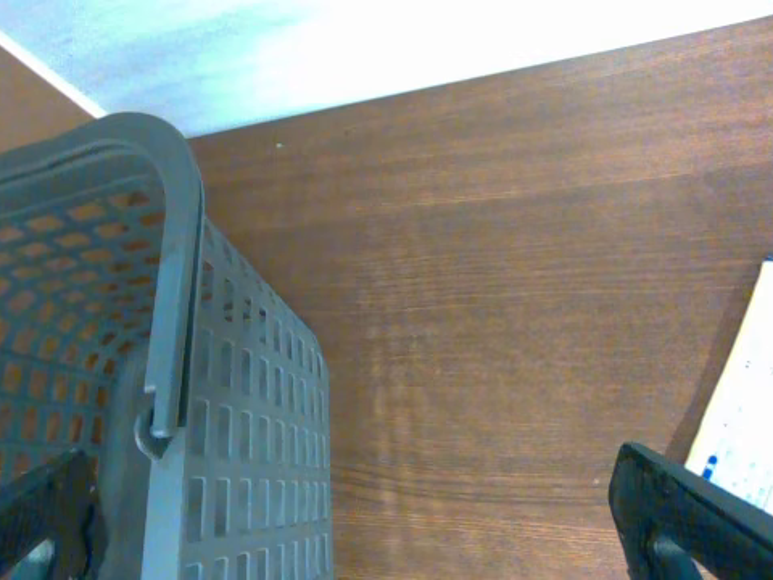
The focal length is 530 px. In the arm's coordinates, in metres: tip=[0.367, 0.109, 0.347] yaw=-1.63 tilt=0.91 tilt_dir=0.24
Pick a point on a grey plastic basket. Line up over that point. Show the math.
Grey plastic basket: at (50, 290)
Going straight down, the gripper lands at: (520, 502)
Gap right in the picture ≈ -0.355 m
Gap up in the picture ≈ 0.163 m
Picture right, in the arm's axes = (cos(yaw), sin(yaw)) = (cos(-1.63), sin(-1.63)) = (-0.059, -0.998)
Picture up, in the arm's axes = (-sin(yaw), cos(yaw)) = (0.998, -0.059)
Move = gap right × picture right + gap up × picture up = -0.355 × (-0.059, -0.998) + 0.163 × (0.998, -0.059) = (0.184, 0.345) m
New position = tip + move = (0.367, 0.109) + (0.184, 0.345) = (0.551, 0.454) m
Distance to move = √(0.184² + 0.345²) = 0.391 m
Already lined up (within 0.02 m)? 0.391 ≥ 0.02, so no
